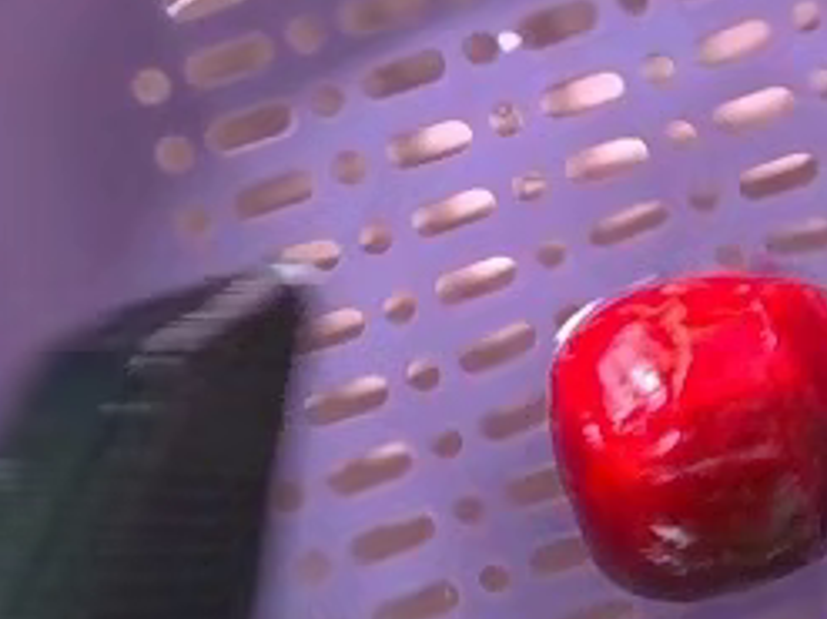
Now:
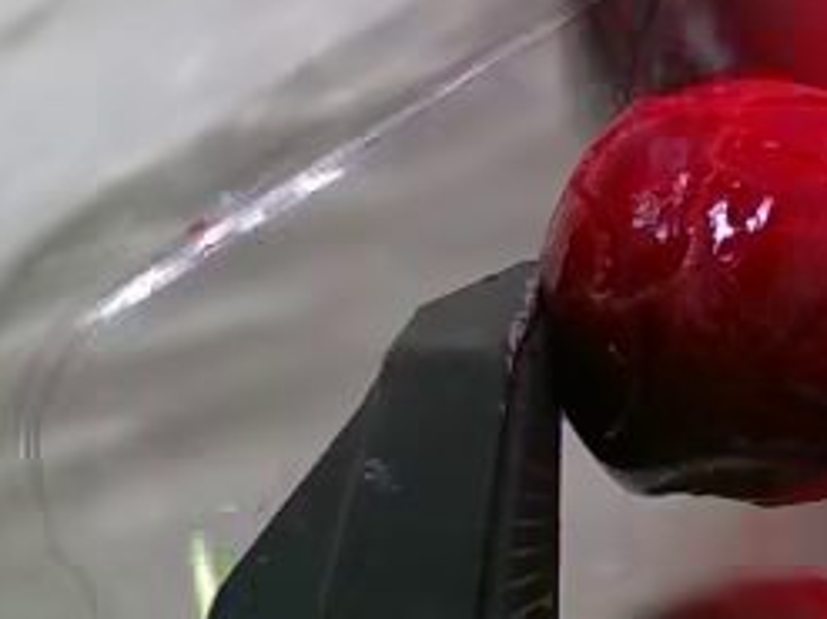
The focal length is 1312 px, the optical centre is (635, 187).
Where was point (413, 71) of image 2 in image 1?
out of view
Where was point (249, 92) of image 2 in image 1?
out of view
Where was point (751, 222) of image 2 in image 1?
moved
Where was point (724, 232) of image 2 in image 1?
moved
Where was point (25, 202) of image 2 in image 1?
out of view
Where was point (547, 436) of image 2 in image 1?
on the gripper
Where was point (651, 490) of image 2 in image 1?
on the gripper
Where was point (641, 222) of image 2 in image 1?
moved
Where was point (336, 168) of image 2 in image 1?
out of view
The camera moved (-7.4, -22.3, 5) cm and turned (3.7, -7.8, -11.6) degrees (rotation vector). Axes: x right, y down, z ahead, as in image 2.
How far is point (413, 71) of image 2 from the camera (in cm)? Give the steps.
Same point in image 1: out of view, so can't triangulate
Depth ≈ 14.4 cm
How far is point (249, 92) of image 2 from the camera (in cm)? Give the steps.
Same point in image 1: out of view, so can't triangulate
Depth ≈ 14.5 cm
